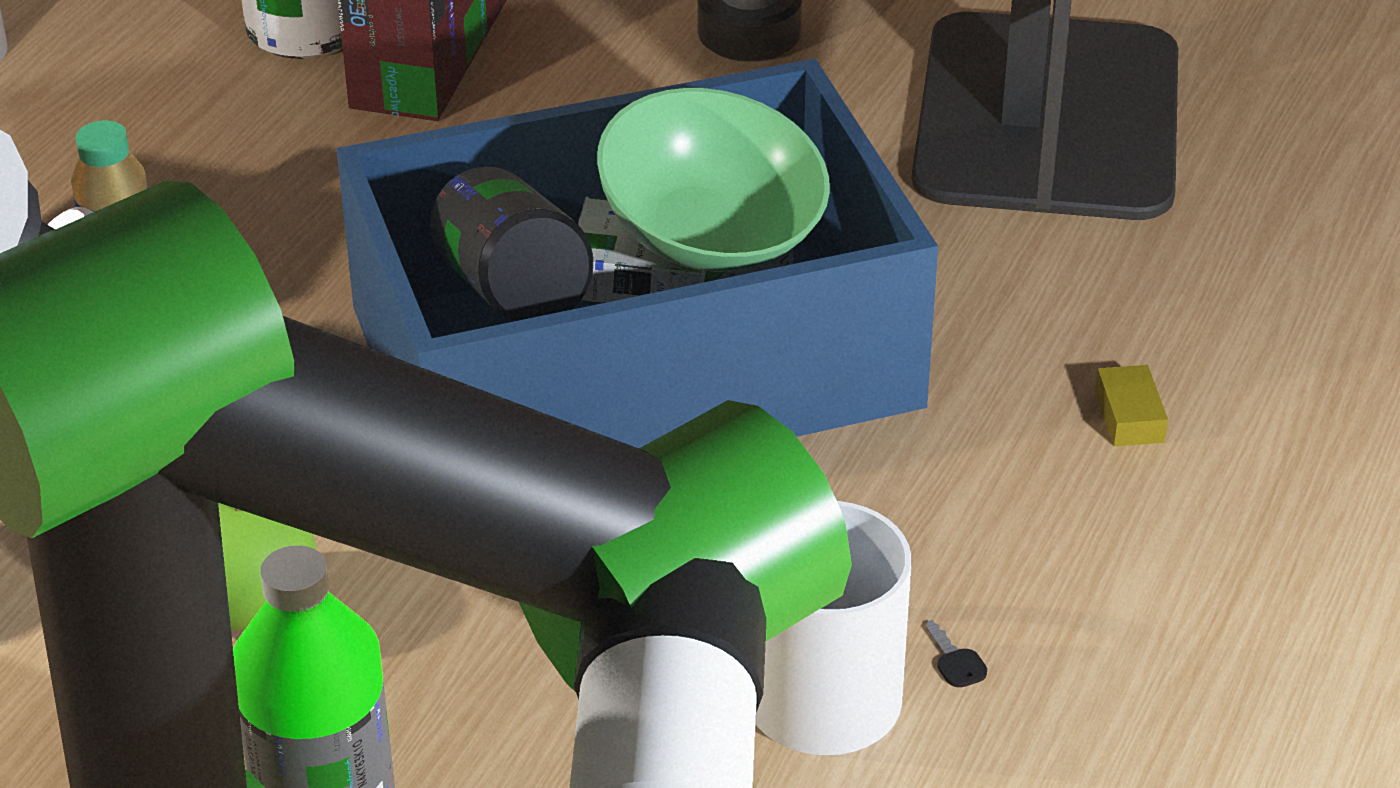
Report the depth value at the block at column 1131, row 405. roughly 1.60 m
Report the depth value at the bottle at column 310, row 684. roughly 1.26 m
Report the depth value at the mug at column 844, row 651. roughly 1.37 m
